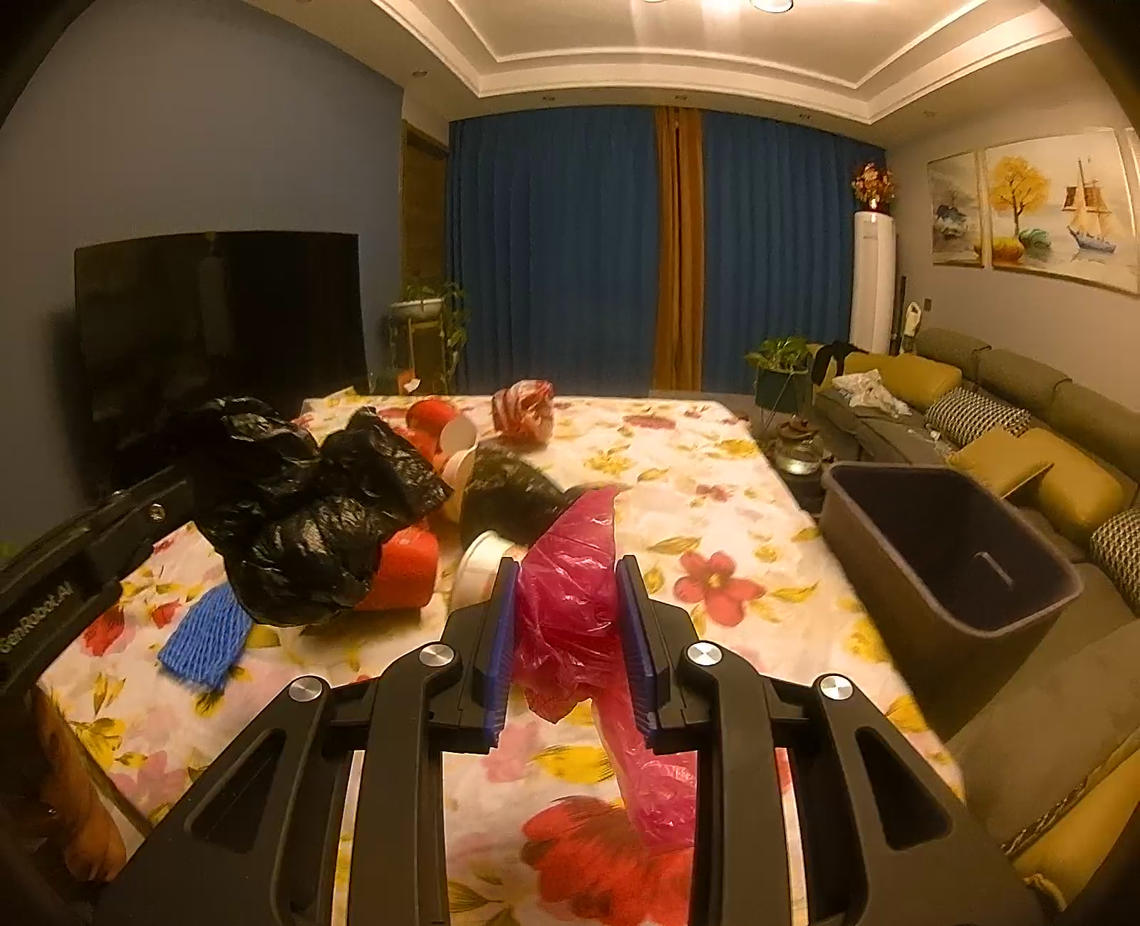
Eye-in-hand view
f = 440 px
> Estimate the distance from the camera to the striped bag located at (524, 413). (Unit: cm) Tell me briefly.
53.6 cm from the camera.
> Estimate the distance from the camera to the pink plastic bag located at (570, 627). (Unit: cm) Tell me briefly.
11.0 cm from the camera.
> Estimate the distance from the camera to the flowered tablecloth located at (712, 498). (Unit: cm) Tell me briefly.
41.7 cm from the camera.
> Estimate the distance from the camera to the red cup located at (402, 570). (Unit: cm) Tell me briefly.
25.3 cm from the camera.
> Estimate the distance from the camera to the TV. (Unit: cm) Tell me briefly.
103.9 cm from the camera.
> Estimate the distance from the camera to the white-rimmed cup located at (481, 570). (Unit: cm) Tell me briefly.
22.4 cm from the camera.
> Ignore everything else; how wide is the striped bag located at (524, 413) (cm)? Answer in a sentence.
I'd put it at 7.5 cm.
